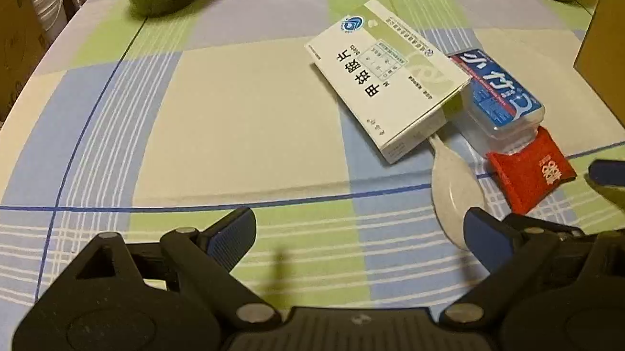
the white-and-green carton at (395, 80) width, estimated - 2.7 in
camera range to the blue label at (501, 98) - 9.0 in
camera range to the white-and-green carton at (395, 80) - 8.9 in
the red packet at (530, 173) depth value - 8.2 in
